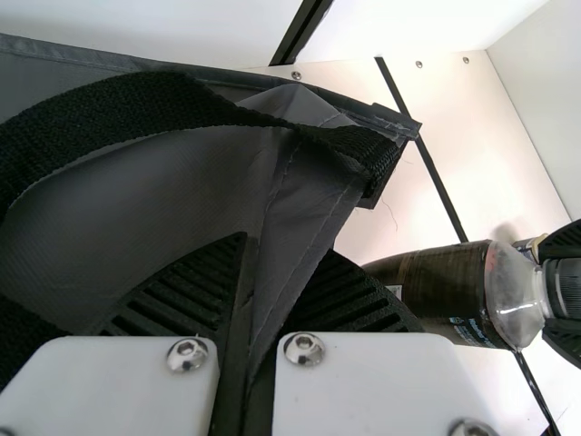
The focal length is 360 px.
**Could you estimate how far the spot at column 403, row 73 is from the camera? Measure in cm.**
About 58.7 cm from the camera.

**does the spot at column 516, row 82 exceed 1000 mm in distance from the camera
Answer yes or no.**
no

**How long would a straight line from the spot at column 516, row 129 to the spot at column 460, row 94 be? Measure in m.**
approx 0.150 m

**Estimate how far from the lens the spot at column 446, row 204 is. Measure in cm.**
Around 53.8 cm.

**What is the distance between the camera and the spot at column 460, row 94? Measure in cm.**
The depth is 64.0 cm.

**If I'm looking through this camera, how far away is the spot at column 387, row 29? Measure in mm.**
I'd estimate 505 mm.

